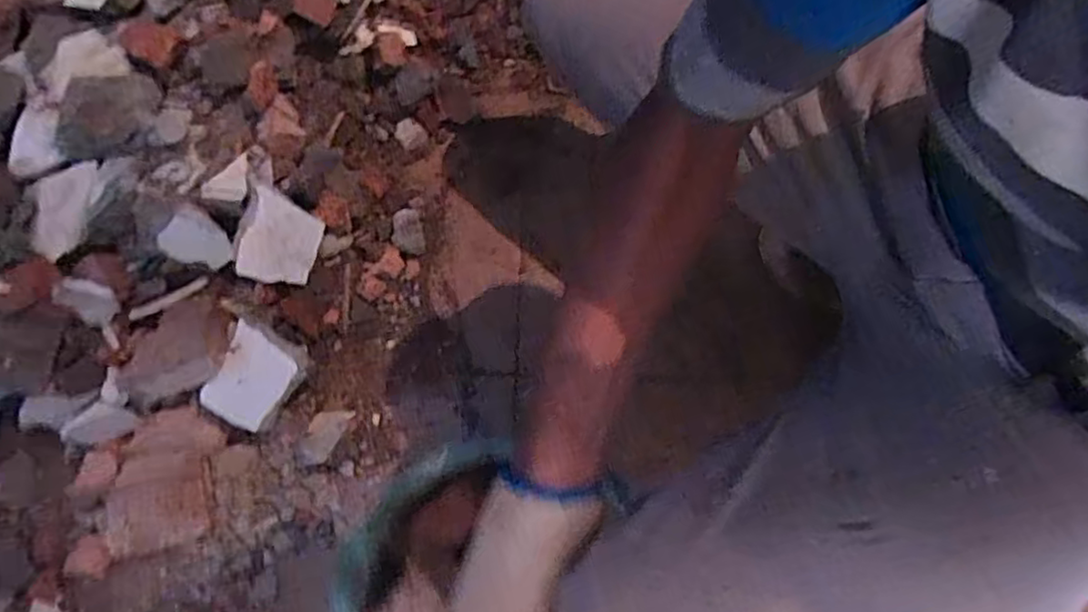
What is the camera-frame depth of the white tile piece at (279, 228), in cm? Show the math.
Edge pixels: (273, 186), (242, 276)
Physical size parallel to the image plane ≈ 10.4 cm
Size in the image = √((273 − 242)² + (276 − 186)²) = 95 px
Focal length ≈ 670 px
Distance = focal length × physical size / size in the image = 670 × 10.4 / 95 = 73.3 cm
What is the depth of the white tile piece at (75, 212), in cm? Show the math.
Edge pixels: (128, 158), (42, 255)
Physical size parallel to the image plane ≈ 13.7 cm
Size in the image = √((128 − 42)² + (255 − 158)²) = 130 px
Distance = focal length × physical size / size in the image = 670 × 13.7 / 130 = 70.6 cm
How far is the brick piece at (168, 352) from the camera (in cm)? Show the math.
Edge pixels: (131, 402), (225, 311)
Physical size parallel to the image plane ≈ 13.2 cm
Size in the image = √((225 − 131)² + (402 − 311)²) = 131 px
Distance = focal length × physical size / size in the image = 670 × 13.2 / 131 = 67.5 cm
